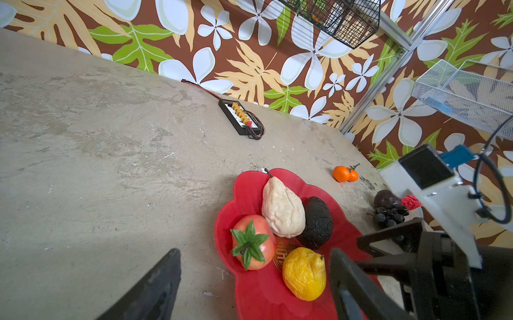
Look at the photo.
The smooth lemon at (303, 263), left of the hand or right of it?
right
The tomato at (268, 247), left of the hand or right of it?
right
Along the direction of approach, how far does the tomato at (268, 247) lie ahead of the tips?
8.5 cm
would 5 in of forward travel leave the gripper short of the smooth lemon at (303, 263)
nope
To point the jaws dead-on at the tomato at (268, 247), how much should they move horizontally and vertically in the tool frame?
right by 1.7 cm and down by 9.7 cm
